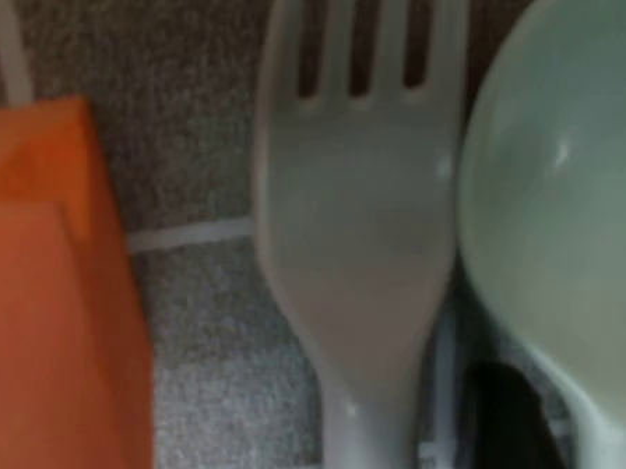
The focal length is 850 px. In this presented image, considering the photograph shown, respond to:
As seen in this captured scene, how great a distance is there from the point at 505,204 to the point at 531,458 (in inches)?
1.87

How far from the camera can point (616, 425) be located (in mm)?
132

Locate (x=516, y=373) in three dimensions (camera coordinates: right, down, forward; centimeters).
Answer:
(2.5, 1.7, 10.7)

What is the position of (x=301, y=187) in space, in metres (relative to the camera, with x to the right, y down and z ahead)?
(-0.002, -0.007, 0.118)

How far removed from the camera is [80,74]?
11.5 centimetres

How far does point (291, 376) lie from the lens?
0.14 metres

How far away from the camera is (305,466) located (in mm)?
144

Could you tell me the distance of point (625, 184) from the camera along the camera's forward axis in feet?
0.42

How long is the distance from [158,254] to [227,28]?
0.114 feet

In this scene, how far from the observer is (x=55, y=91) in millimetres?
115

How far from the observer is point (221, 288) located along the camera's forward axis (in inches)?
5.10

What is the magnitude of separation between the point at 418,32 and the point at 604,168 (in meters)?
0.03

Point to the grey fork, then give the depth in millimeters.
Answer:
[361, 228], 119 millimeters

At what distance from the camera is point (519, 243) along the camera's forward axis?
0.13 metres

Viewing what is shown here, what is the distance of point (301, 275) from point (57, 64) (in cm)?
4.4

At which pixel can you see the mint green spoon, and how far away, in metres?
(593, 215), 0.128 metres
